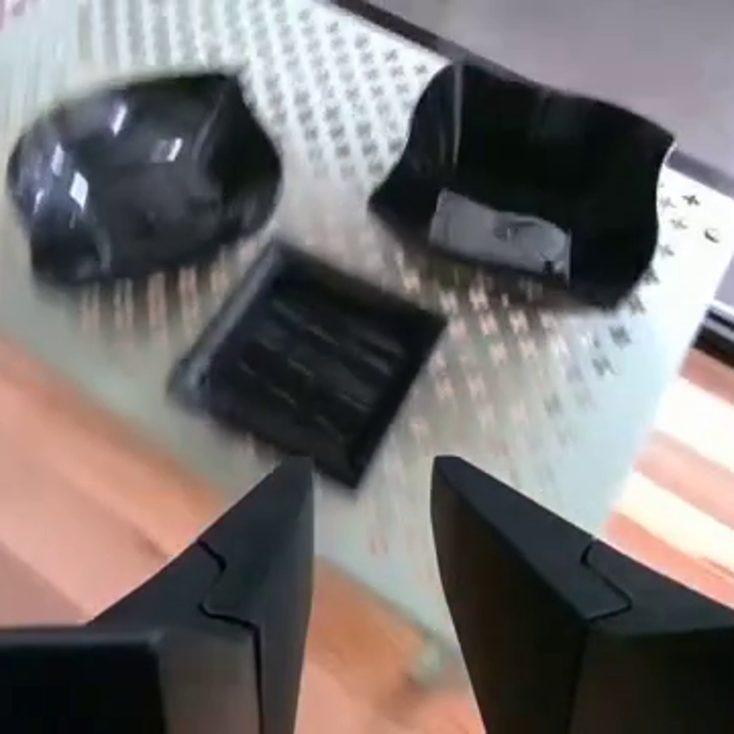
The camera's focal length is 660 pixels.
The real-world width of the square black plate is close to 0.07 metres.
